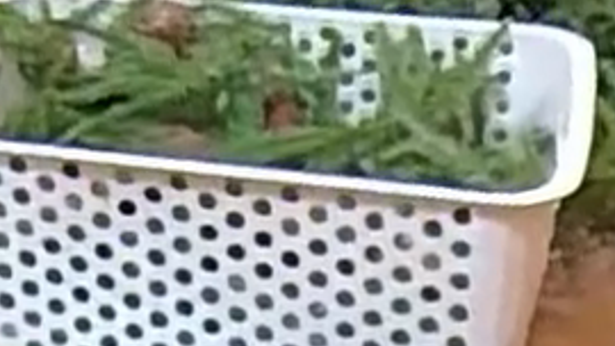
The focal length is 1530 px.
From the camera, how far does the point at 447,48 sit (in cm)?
78.3

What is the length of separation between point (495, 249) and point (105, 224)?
0.528ft

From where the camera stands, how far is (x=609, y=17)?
98.4cm

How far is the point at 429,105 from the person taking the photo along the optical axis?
748 millimetres

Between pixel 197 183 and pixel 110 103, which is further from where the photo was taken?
pixel 110 103

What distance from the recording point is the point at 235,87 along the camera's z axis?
74.6 centimetres

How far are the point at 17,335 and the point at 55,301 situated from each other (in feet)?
0.092

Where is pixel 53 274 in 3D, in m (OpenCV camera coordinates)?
(-0.109, 0.043, 0.654)

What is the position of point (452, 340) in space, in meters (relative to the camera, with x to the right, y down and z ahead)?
(0.058, 0.067, 0.622)

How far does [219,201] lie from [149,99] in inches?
3.72

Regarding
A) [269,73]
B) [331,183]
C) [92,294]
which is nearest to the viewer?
[331,183]

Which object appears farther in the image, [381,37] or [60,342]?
[381,37]

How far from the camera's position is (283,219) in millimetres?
611

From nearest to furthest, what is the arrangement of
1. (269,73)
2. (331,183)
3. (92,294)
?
(331,183) < (92,294) < (269,73)

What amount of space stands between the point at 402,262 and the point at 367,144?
0.119m

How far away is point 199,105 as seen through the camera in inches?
28.42

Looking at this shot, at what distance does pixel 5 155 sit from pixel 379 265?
6.23 inches

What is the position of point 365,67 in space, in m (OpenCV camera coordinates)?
(0.030, -0.055, 0.796)

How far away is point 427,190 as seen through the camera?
23.13 inches

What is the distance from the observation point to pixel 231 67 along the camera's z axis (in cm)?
74.2

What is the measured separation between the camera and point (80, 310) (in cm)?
66.0

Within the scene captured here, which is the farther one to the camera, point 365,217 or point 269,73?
point 269,73

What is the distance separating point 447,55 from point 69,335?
249 mm
